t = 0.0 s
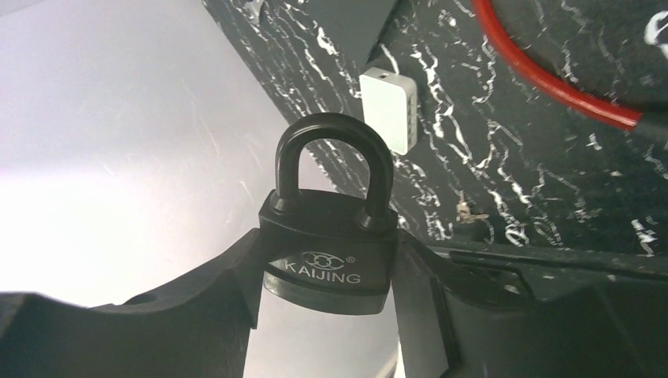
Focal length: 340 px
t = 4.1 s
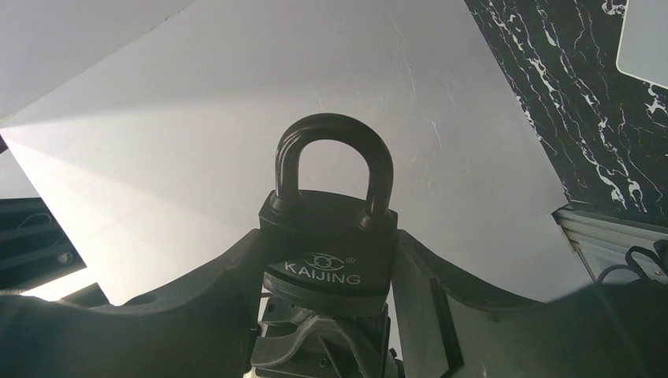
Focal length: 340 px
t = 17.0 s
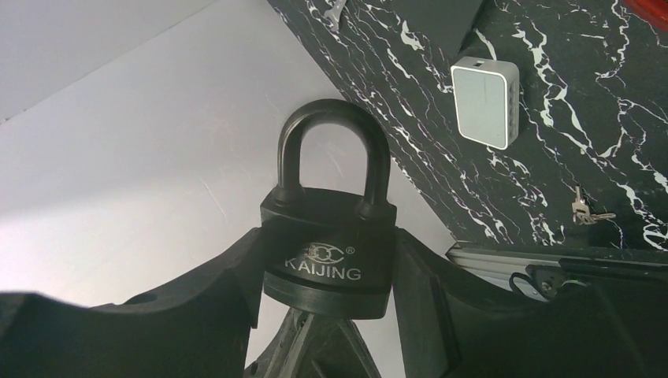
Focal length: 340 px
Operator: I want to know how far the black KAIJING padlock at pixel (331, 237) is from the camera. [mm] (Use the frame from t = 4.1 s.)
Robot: 130
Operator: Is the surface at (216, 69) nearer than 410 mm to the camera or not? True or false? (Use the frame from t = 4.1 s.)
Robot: False
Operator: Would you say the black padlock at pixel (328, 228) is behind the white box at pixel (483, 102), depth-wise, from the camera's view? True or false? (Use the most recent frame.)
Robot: False
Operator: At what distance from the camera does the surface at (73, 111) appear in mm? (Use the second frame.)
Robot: 701
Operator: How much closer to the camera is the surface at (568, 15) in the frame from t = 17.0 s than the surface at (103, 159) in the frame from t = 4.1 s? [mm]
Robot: 427
